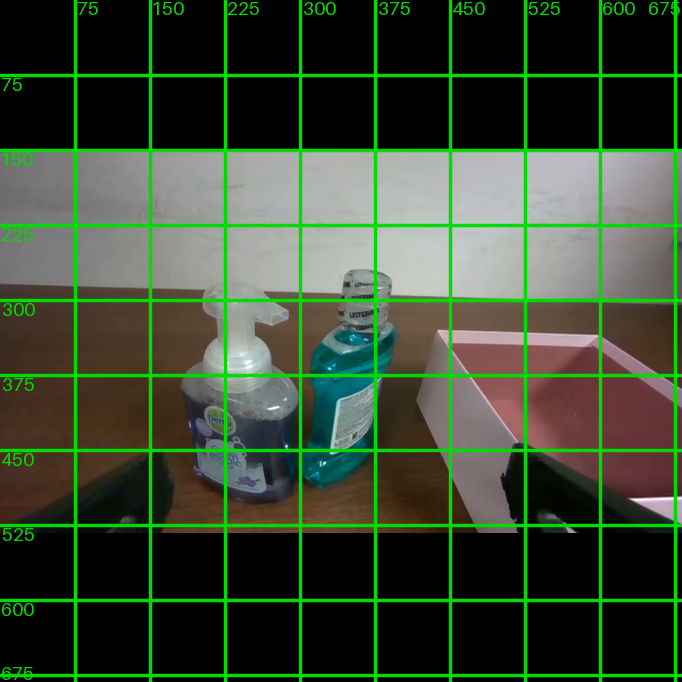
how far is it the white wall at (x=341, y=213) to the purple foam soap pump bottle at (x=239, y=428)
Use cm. 45.2
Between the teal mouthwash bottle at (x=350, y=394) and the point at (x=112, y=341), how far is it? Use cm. 35.8
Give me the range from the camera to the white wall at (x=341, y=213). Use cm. 57.7
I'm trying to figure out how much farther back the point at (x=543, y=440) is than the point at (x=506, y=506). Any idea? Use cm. 12.4
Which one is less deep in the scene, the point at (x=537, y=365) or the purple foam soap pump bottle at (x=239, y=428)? purple foam soap pump bottle at (x=239, y=428)
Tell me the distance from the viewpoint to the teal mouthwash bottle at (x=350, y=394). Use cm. 23.8
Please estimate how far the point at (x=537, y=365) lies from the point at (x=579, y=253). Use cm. 45.2
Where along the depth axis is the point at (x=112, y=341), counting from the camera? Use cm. 43.5
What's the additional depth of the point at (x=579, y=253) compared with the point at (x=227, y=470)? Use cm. 44.5
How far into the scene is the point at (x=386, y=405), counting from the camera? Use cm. 38.1
